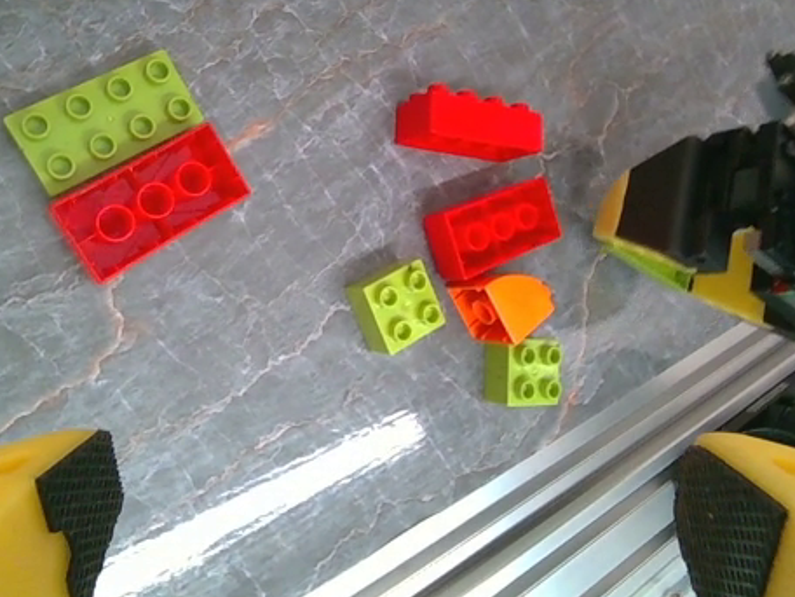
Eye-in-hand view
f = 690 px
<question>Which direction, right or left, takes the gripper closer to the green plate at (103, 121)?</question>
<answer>left</answer>
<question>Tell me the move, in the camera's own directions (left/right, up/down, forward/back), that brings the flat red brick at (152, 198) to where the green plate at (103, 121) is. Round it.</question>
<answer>1 inch to the left; 1 inch up; 0 inches forward</answer>
